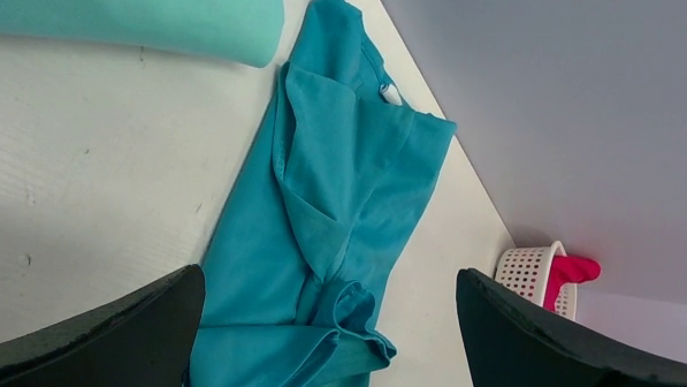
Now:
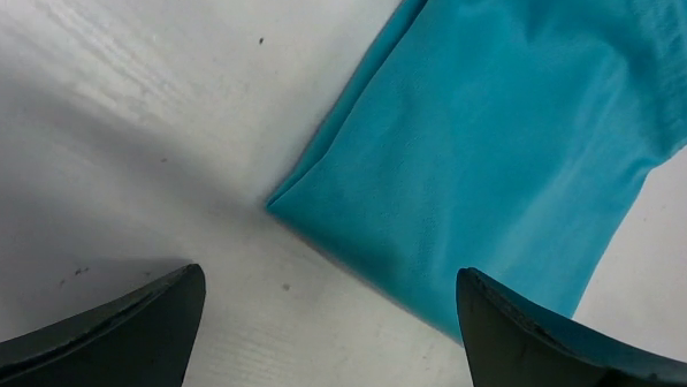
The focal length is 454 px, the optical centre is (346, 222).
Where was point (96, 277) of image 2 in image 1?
out of view
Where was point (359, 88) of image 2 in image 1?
out of view
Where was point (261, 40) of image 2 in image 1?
out of view
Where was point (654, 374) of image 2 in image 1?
on the gripper
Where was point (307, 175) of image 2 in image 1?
out of view
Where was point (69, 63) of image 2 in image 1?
out of view
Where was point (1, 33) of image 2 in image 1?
out of view
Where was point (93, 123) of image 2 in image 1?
out of view
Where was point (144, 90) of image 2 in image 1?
out of view
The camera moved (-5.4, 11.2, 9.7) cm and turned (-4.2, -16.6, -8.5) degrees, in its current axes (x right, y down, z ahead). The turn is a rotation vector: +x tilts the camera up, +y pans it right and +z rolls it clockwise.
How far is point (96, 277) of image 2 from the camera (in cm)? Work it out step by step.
Match in image 1: out of view, so can't triangulate
Depth by eye ≈ 13.5 cm
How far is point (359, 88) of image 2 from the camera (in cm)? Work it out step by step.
Match in image 1: out of view, so can't triangulate
Depth by eye ≈ 17.3 cm
